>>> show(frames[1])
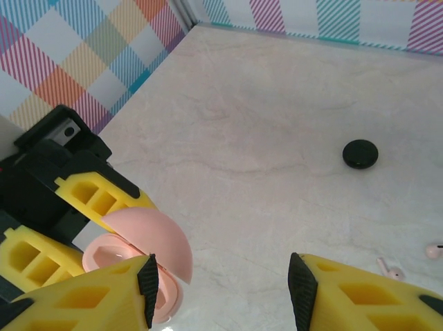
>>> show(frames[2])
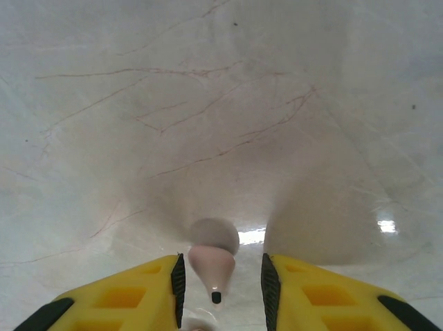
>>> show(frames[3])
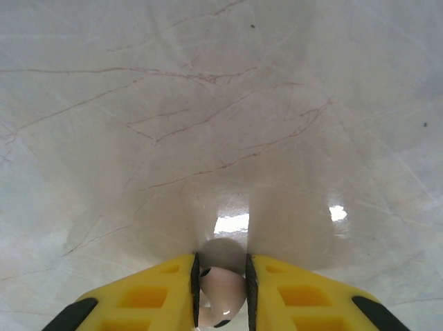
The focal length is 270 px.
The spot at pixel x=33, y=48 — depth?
0.064m.

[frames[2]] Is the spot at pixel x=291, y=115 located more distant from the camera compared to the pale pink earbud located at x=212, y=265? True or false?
False.

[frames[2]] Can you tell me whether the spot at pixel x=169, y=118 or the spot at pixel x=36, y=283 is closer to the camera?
The spot at pixel x=169, y=118.

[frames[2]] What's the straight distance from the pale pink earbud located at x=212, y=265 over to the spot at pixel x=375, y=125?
0.067m.

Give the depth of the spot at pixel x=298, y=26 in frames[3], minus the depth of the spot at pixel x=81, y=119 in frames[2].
-0.029m.

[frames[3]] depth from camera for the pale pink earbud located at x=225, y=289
0.085m.

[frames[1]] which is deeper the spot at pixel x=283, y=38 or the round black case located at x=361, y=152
The spot at pixel x=283, y=38.

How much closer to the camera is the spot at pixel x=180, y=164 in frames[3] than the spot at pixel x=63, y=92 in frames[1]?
0.604m.

